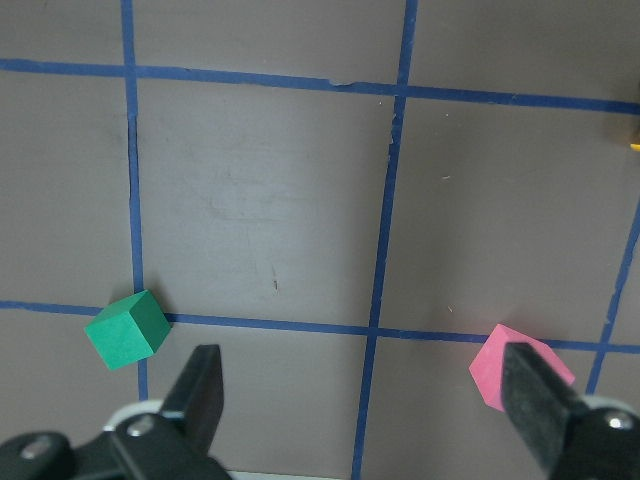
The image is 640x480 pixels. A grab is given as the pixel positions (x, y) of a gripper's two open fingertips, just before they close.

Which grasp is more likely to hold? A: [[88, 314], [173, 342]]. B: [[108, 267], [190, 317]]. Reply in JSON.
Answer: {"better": "A", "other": "slips"}

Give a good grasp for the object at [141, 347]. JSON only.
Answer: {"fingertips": [[102, 290], [161, 359]]}

